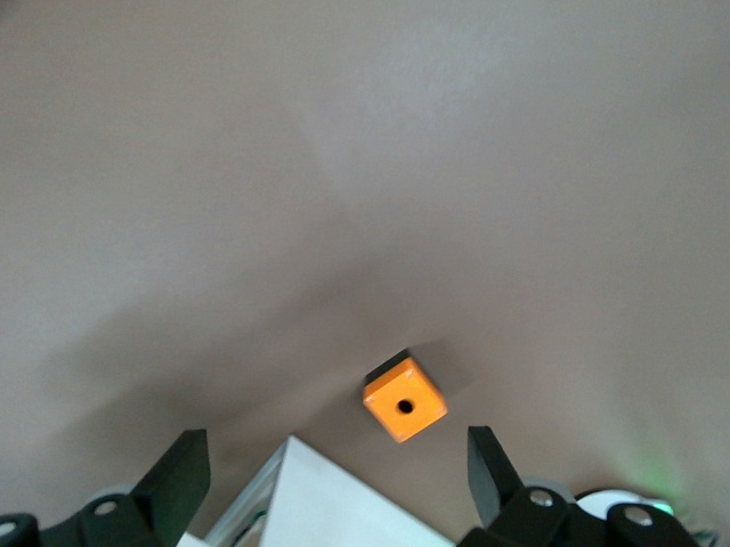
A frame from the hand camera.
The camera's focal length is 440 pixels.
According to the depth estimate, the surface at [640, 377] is 0.59 metres from the camera.
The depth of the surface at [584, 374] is 0.59 metres.
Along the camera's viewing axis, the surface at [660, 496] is 0.64 metres out.
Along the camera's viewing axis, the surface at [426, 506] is 0.66 metres out.
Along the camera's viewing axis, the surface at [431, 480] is 0.64 metres out.
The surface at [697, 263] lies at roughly 0.55 metres from the camera.
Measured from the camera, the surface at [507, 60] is 0.49 metres away.
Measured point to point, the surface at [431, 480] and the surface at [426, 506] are 0.05 metres apart.
